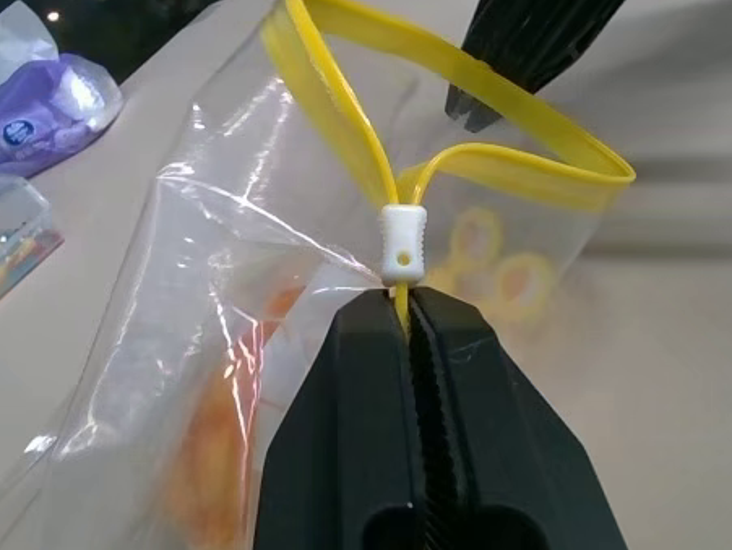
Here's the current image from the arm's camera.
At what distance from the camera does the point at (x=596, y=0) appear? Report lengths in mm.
183 mm
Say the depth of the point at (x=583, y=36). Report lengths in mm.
191 mm
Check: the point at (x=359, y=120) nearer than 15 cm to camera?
yes
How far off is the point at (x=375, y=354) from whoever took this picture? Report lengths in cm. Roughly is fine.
8 cm
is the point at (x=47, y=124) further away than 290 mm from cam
yes
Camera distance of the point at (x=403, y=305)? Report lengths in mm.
92 mm
